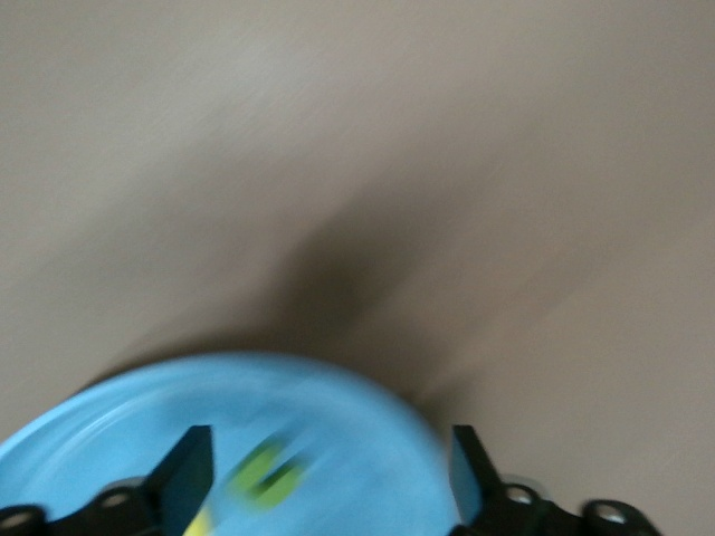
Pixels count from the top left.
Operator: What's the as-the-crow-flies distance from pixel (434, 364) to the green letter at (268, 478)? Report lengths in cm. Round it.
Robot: 9
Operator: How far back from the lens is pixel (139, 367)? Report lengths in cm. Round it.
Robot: 17
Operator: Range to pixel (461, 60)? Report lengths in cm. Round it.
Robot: 17
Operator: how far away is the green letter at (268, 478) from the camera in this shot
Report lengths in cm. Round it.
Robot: 18
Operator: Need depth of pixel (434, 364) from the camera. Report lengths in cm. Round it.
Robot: 20
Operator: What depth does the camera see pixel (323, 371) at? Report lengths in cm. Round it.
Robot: 18
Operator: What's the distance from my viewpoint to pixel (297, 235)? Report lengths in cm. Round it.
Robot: 17
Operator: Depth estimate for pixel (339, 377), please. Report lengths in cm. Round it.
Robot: 18
